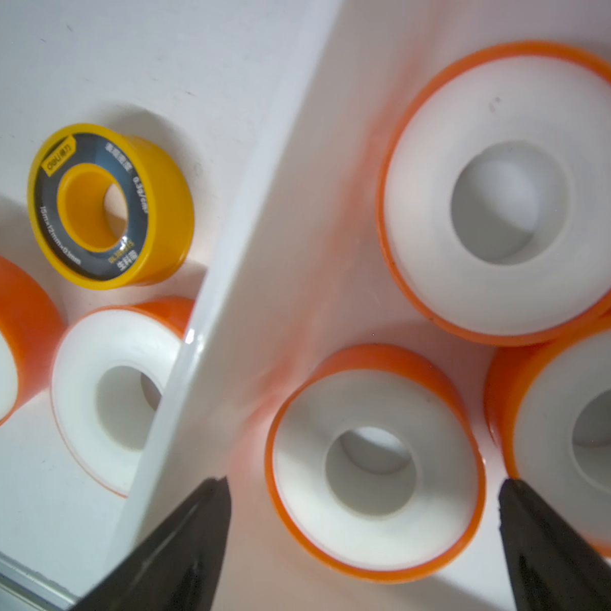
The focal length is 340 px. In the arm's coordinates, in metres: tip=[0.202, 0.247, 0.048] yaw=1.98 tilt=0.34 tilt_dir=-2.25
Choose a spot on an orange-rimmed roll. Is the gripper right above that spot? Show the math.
Orange-rimmed roll: at (375, 476)
Spot straight below the gripper: (375, 424)
Offset right in the image ≈ 0.000 m
Offset up in the image ≈ -0.017 m
Image right, in the arm's axes = (cos(yaw), sin(yaw)) = (cos(1.98), sin(1.98)) = (-0.398, 0.917)
Image up, in the arm's axes = (-sin(yaw), cos(yaw)) = (-0.917, -0.398)
Move = offset right × image right + offset up × image up = 0.000 × (-0.398, 0.917) + (-0.017) × (-0.917, -0.398) = (0.016, 0.007) m
New position = tip + move = (0.202, 0.247) + (0.016, 0.007) = (0.218, 0.254) m
Length of the move = √(0.016² + 0.007²) = 0.017 m
Lined up (within 0.02 m)? 0.017 < 0.02, so yes
